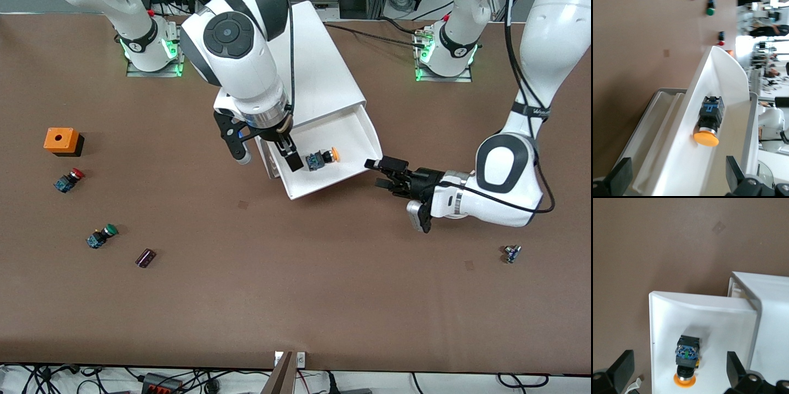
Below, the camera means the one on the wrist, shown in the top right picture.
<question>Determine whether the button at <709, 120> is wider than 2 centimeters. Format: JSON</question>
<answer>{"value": true}</answer>
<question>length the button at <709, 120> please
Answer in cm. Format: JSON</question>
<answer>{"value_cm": 8.5}</answer>
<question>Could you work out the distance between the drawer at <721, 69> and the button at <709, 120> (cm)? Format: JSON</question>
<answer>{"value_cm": 11.6}</answer>
